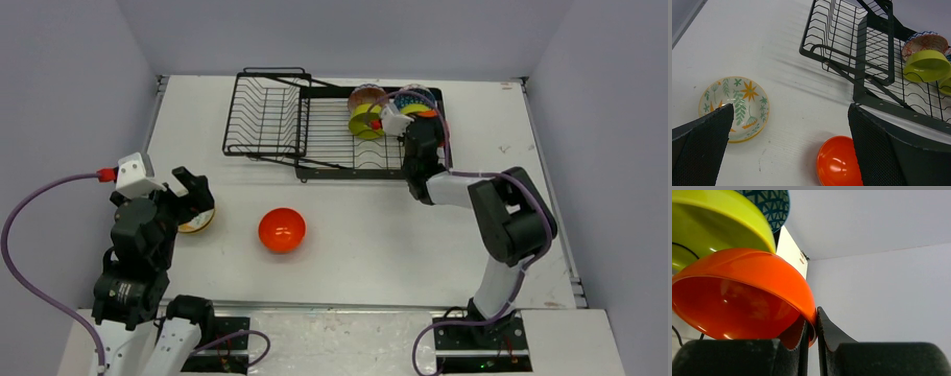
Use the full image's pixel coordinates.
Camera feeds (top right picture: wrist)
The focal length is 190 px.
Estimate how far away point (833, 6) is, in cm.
60.5
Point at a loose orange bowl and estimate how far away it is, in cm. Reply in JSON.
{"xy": [839, 166], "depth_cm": 38.6}
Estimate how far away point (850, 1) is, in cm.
63.8
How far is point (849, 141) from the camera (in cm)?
38.0
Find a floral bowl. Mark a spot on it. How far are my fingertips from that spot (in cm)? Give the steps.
Where the fingertips would meet: at (788, 117), depth ~ 14.8 cm
Floral bowl: at (745, 101), depth ~ 38.6 cm
Ahead = object depth - fingertip depth = 38.6 - 14.8 = 23.8 cm
Right of the fingertips ~ -10.2 cm
Down from the fingertips ~ 0.7 cm
Total distance = sqrt(ahead**2 + right**2 + down**2) = sqrt(23.8**2 + (-10.2)**2 + 0.7**2) = 25.9 cm
